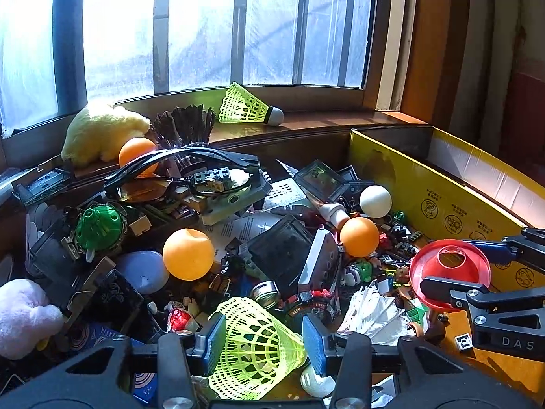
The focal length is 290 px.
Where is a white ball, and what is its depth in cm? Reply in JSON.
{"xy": [375, 201], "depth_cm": 33.1}
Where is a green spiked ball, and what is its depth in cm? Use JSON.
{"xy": [99, 227], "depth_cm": 20.4}
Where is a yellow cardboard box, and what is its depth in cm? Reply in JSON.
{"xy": [445, 205], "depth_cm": 32.4}
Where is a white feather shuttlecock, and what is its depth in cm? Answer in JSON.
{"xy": [376, 311], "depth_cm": 19.3}
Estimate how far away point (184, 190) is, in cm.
25.0
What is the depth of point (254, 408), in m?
0.060
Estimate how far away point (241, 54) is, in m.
0.368
